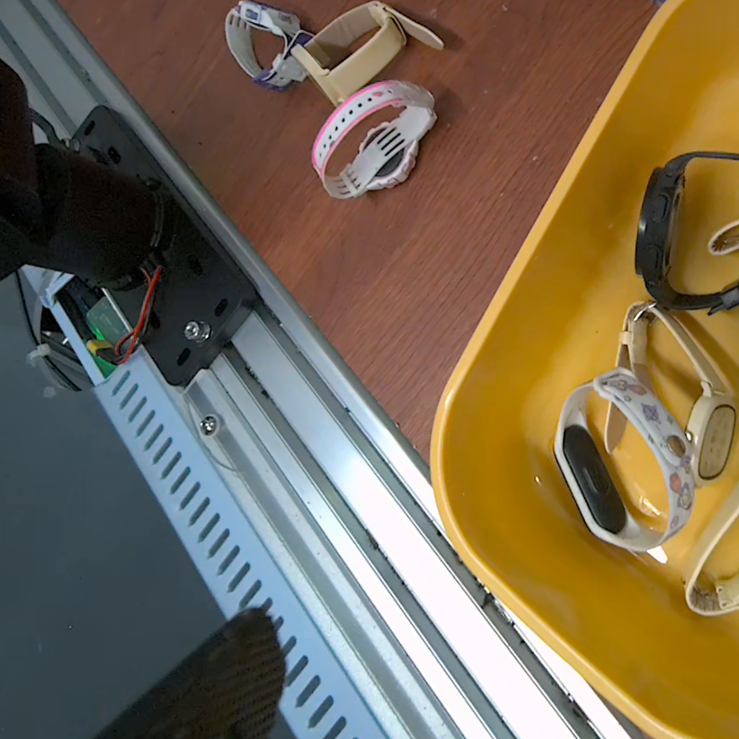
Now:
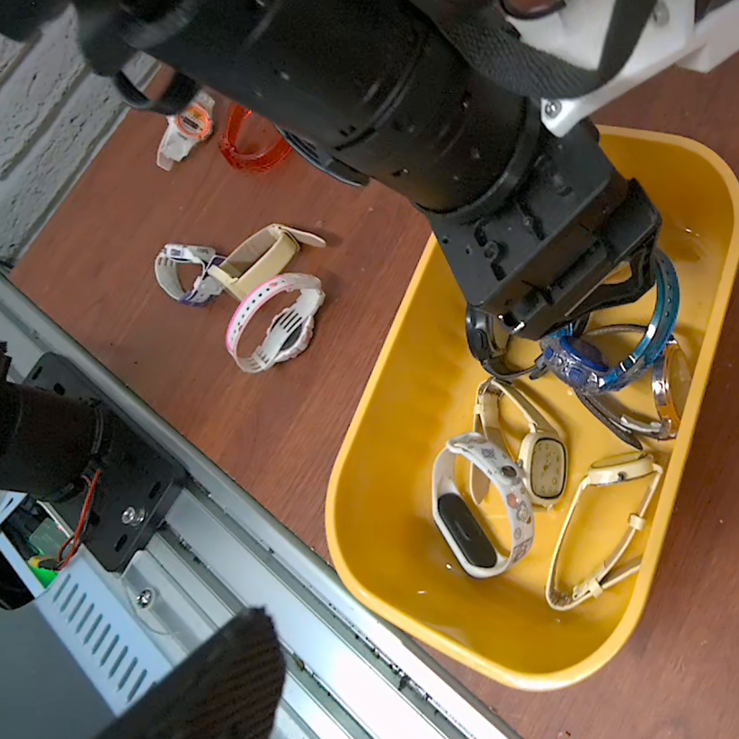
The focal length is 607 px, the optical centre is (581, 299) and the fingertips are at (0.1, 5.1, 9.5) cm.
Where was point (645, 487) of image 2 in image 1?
out of view
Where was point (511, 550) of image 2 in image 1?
[655, 527]
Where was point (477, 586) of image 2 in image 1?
[599, 552]
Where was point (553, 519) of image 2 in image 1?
[705, 499]
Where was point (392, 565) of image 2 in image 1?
[494, 496]
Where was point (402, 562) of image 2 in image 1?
[505, 493]
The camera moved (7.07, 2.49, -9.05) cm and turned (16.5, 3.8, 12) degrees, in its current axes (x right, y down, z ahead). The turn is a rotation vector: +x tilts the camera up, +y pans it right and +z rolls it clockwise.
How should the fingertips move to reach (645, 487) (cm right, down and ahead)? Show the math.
In image 1: out of view, so can't triangulate
Estimated depth ≈ 30.7 cm
Right of the camera ≈ 3.2 cm
Down from the camera ≈ 8.9 cm
Offset = (right, down, depth) − fingertips = (3.2, 8.9, 30.7) − (0.1, 5.1, 9.5) = (3.1, 3.8, 21.2) cm
If I closed now, would that point be between the fingertips? no
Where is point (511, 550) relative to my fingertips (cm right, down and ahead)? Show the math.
In image 1: (655, 527)
Lens distortion: small
Without the rotation = (655, 527) rotated by (-16.5, -3.8, -12) degrees = (696, 732)
Disparity in x = 696 − 511 = 185 px
Pixels from centre = 696 − 581 = 115 px
Depth = (focal length × move right − pixels from centre × move ahead) ÷ disparity = (607 × 7.07 − 115 × (-9.05)) ÷ 185 = (4291.49 − (-1040.75)) ÷ 185 = 5332.24 ÷ 185 = 28.8 cm
Right of the camera ≈ -3.3 cm
Down from the camera ≈ 11.1 cm
Offset = (right, down, depth) − fingertips = (-3.3, 11.1, 28.8) − (0.1, 5.1, 9.5) = (-3.4, 6.0, 19.3) cm
If I closed now, would that point be between the fingertips? no
